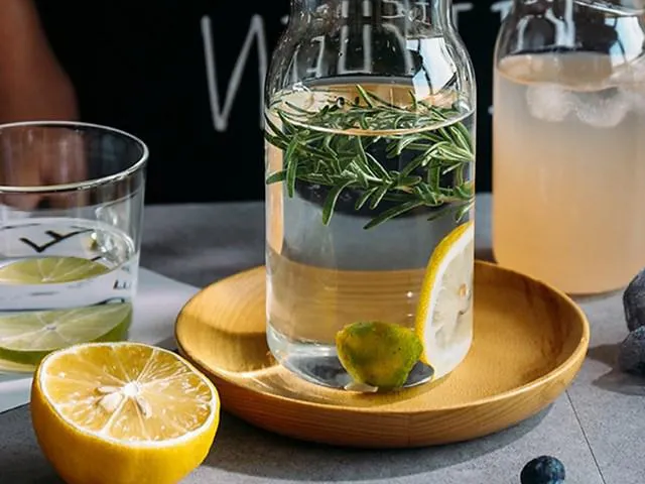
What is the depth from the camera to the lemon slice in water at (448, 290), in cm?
89.9
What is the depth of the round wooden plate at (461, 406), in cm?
90.3
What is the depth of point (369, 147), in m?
0.882
